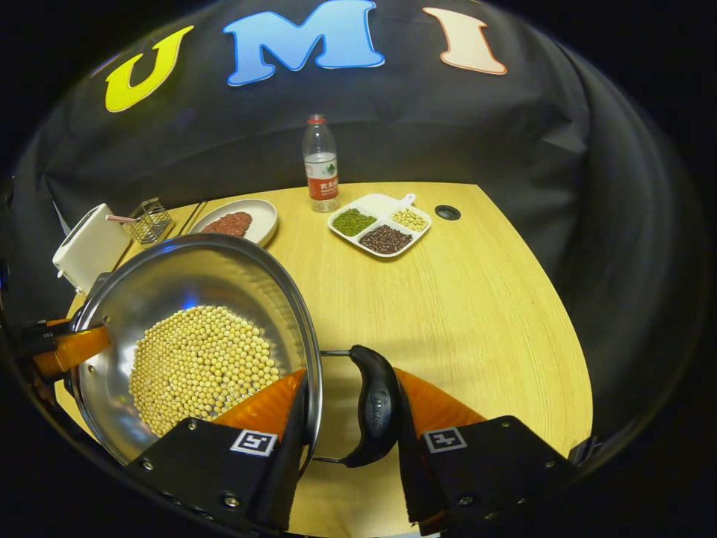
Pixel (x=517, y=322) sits 27.8 cm from the camera.
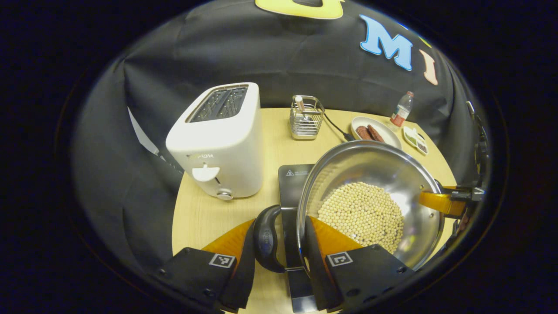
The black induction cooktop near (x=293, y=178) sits 24.3 cm from the camera.
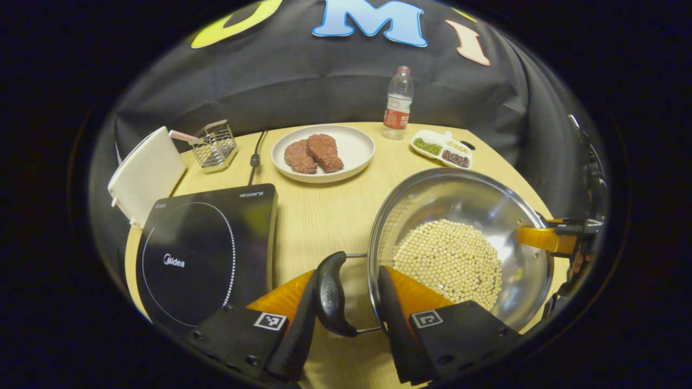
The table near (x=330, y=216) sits 25.4 cm from the camera.
